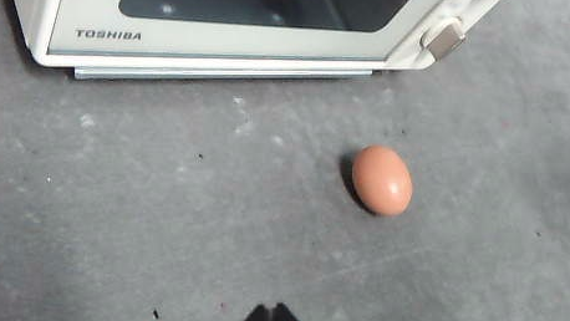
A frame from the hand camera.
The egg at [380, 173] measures 0.047 m across.
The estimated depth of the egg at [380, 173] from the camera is 0.446 m.
